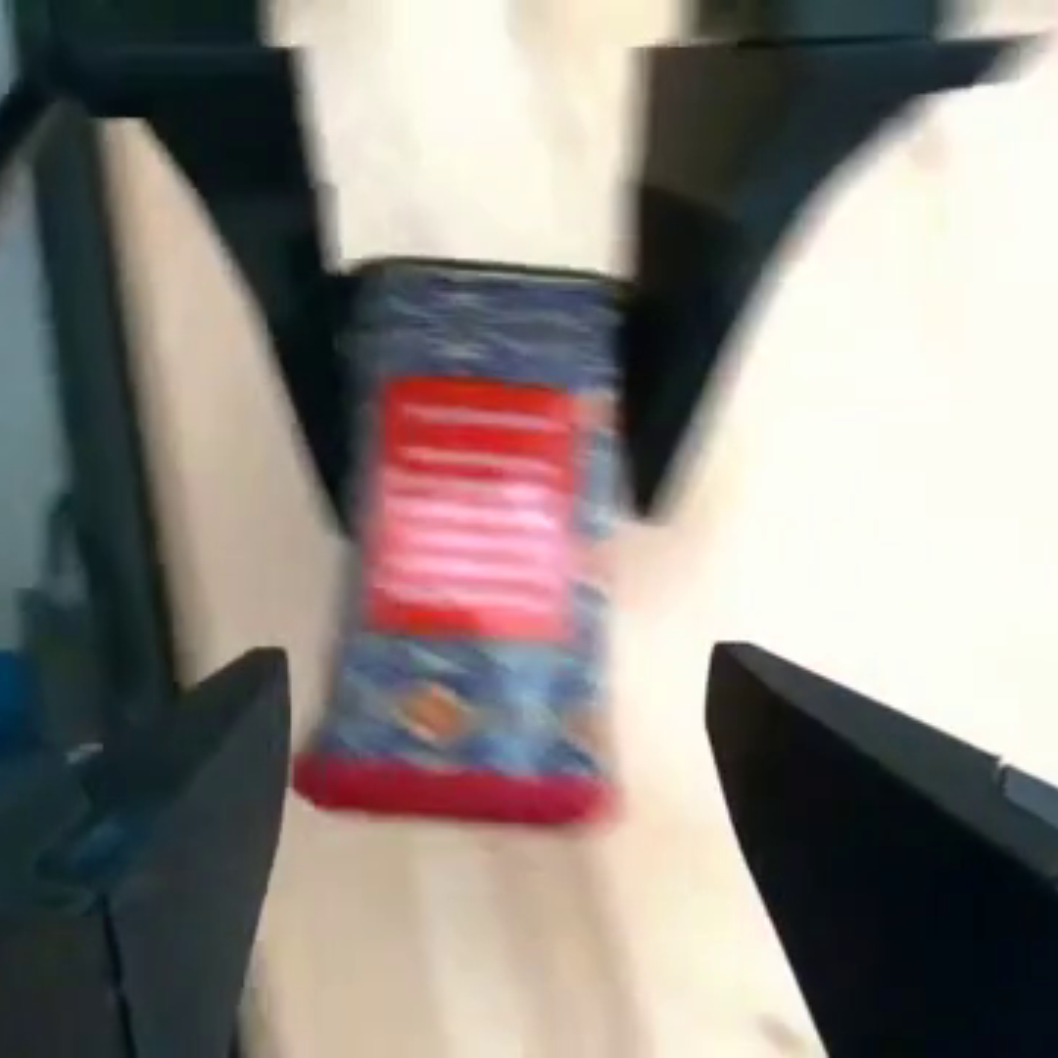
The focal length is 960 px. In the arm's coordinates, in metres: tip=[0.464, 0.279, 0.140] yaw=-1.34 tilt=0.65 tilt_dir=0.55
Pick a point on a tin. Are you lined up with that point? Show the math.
Tin: at (468, 559)
Spot straight below the gripper: (514, 706)
Error right in the image ≈ -0.006 m
Error up in the image ≈ 0.021 m
Image right, in the arm's axes = (cos(yaw), sin(yaw)) = (cos(-1.34), sin(-1.34)) = (0.229, -0.973)
Image up, in the arm's axes = (-sin(yaw), cos(yaw)) = (0.973, 0.229)
Move = error right × image right + error up × image up = -0.006 × (0.229, -0.973) + 0.021 × (0.973, 0.229) = (0.019, 0.011) m
New position = tip + move = (0.464, 0.279) + (0.019, 0.011) = (0.483, 0.290) m
Distance to move = √(0.019² + 0.011²) = 0.022 m
Lined up (within 0.02 m)? 0.022 ≥ 0.02, so no
